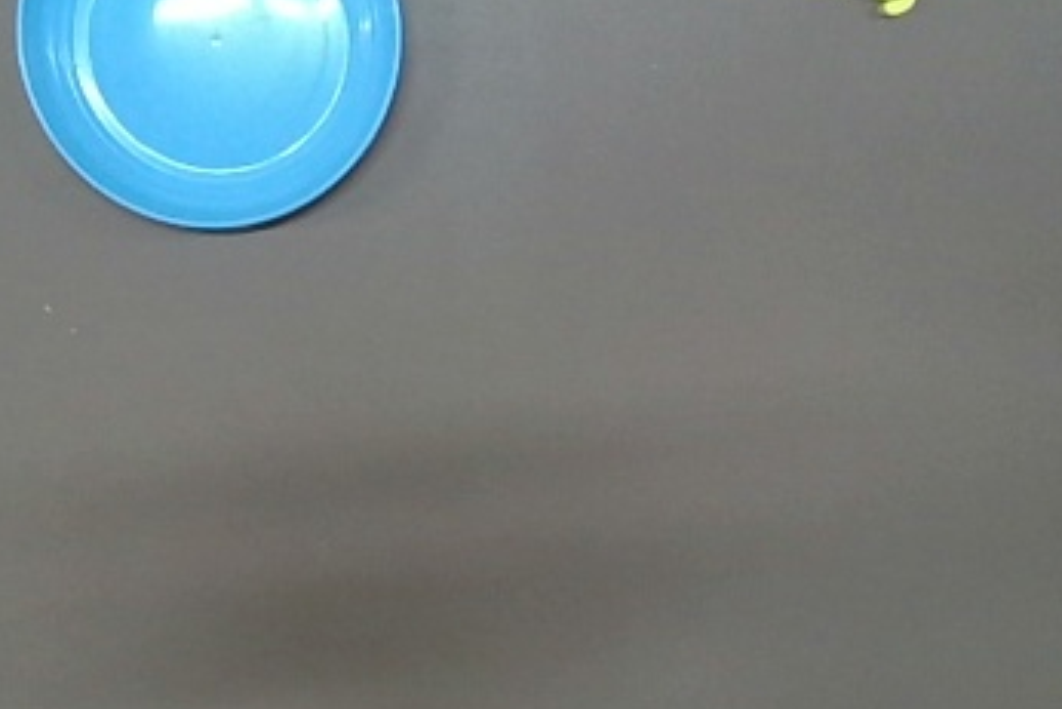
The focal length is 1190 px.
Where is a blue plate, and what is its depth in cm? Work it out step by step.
Location: (210, 29)
Endpoints: (19, 33), (400, 33)
Size in the image = 400 − 19 = 381 px
Actual size ≈ 19.7 cm
Distance from the camera = focal length × actual size ÷ size in the image = 1190 × 19.7 ÷ 381 = 61.5 cm
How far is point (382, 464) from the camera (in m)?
0.671
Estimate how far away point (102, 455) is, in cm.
66.8
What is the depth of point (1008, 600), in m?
0.688
